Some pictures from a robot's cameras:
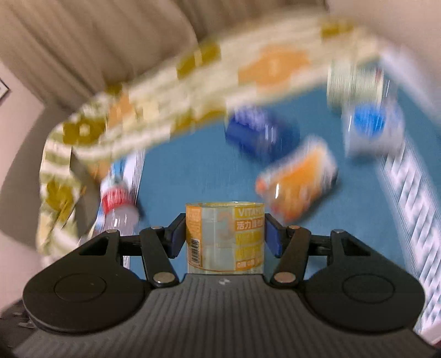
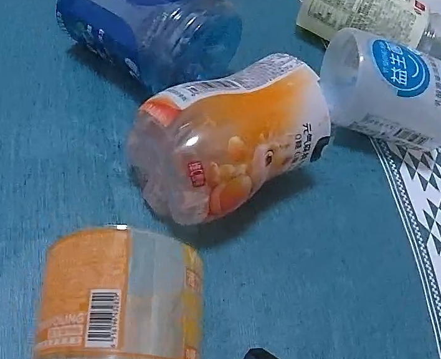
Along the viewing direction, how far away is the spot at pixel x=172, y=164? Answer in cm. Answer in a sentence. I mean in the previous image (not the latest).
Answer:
It's roughly 37.4 cm from the lens.
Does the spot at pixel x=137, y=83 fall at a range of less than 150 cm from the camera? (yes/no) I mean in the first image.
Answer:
yes
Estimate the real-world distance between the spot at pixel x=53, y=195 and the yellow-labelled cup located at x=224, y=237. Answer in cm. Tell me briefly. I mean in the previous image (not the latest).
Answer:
Roughly 119.1 cm.
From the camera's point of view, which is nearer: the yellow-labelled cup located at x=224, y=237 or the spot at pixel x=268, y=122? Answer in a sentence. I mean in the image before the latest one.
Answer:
It looks like the yellow-labelled cup located at x=224, y=237 is nearer.
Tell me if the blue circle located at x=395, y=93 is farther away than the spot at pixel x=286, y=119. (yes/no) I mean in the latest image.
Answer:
yes
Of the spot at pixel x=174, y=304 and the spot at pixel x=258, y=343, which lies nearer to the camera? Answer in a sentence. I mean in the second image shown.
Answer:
Pretty sure it's the spot at pixel x=174, y=304.
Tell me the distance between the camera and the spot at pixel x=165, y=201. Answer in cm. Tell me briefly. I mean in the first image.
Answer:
Approximately 33.3 cm.
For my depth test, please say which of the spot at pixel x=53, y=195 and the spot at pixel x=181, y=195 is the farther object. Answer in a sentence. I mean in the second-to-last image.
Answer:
That would be the spot at pixel x=53, y=195.
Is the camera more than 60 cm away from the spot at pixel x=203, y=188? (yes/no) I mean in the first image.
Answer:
no
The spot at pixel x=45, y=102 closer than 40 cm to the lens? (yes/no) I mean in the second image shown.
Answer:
yes
